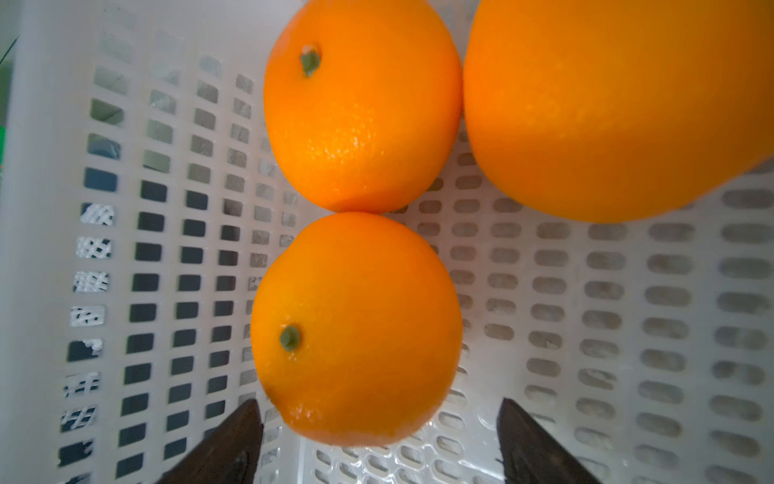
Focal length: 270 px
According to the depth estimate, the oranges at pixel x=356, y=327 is seven centimetres from the camera.
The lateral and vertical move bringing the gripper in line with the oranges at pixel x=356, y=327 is one centimetre left and four centimetres up.
